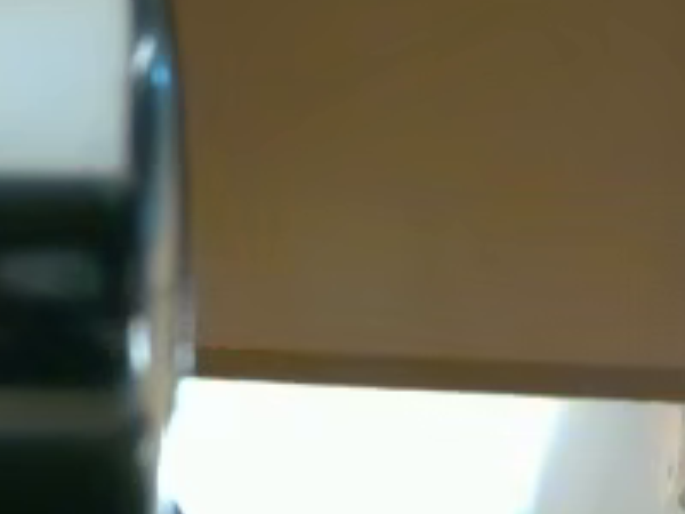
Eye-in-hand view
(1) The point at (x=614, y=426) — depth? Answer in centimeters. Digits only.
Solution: 288.6
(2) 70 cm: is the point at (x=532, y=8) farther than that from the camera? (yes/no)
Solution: Yes.
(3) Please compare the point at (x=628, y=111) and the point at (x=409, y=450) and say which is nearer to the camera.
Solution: point at (x=628, y=111)
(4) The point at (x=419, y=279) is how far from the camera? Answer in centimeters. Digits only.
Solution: 102.7
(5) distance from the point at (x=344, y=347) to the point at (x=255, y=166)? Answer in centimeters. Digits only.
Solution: 19.1
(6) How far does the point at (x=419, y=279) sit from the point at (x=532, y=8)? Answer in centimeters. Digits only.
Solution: 25.2
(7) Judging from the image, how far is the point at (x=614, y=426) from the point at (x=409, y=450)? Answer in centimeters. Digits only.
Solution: 47.7
